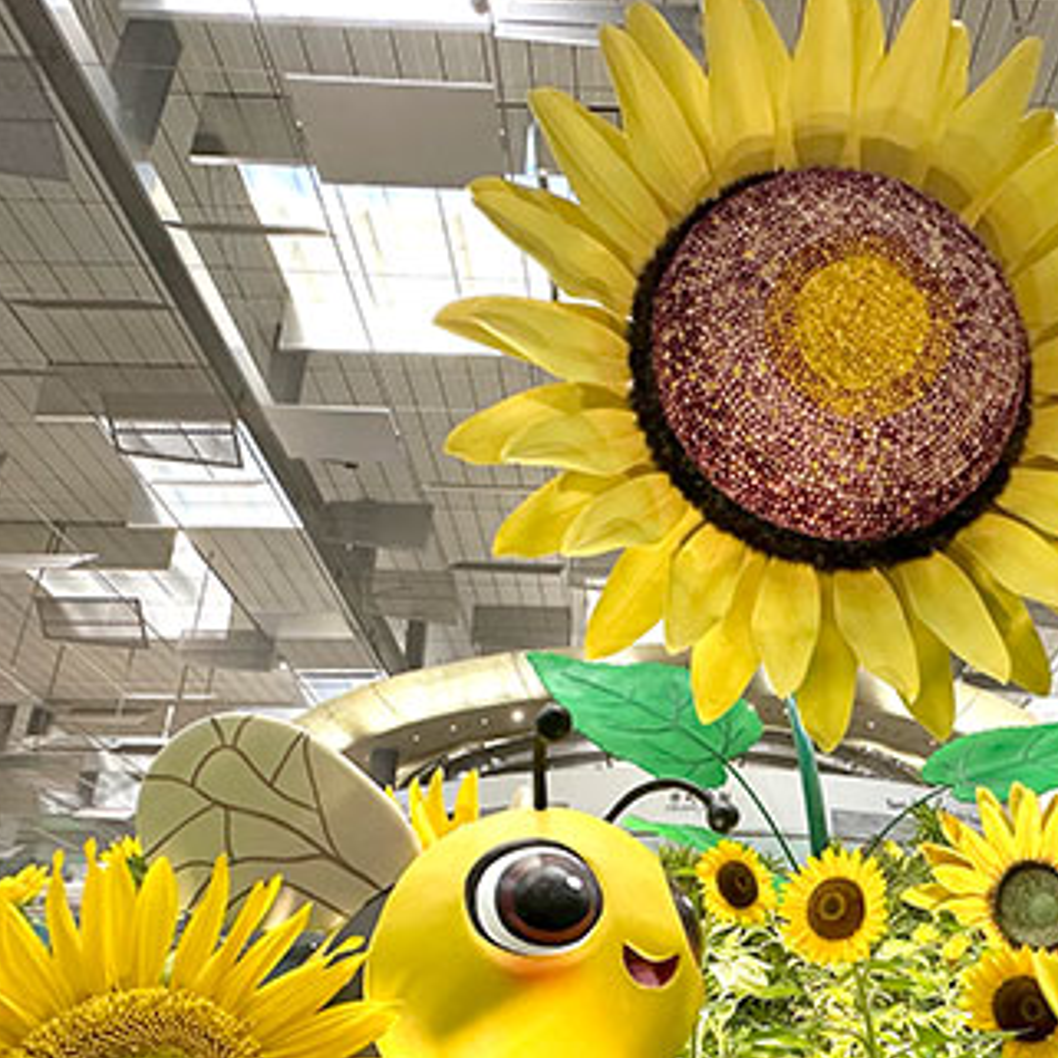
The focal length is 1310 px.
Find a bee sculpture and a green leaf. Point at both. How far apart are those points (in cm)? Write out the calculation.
Bee sculpture: pixel (463, 921), depth ≈ 152.5 cm
Green leaf: pixel (1046, 753), depth ≈ 216.9 cm
Offset in the image plane ≈ 87.3 cm
Depth offset = 216.9 - 152.5 = 64.4 cm
Straight-line distance = √(offset in the image plane² + depth offset²) = √(87.3² + 64.4²) = 108.5 cm
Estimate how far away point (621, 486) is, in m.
1.42
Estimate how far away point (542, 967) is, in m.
1.52
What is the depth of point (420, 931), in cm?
153.1
